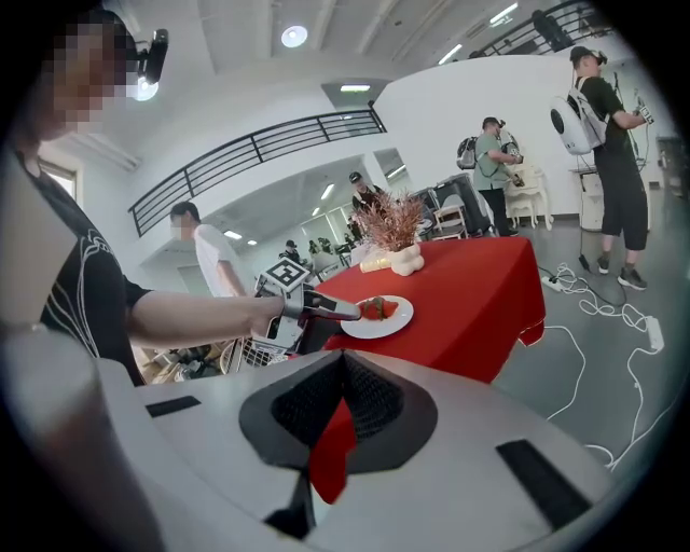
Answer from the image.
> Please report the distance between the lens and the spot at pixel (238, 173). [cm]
236.9 cm or so.
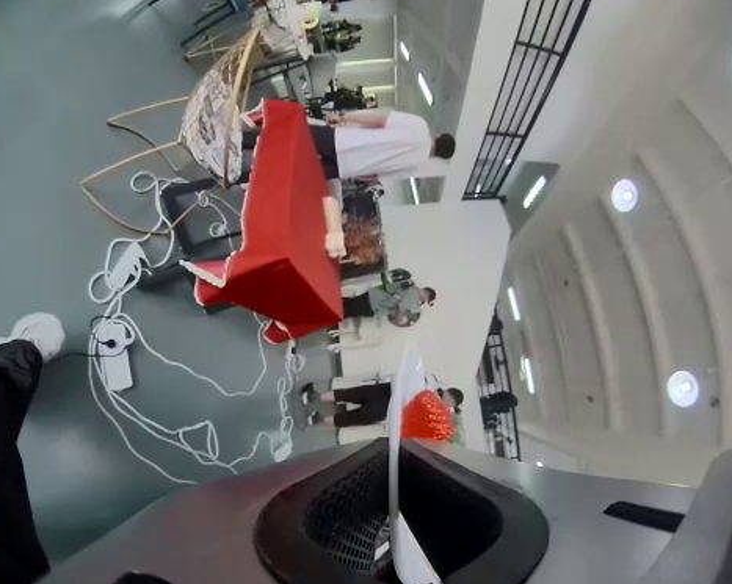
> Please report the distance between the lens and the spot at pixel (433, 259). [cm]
395.9 cm or so.
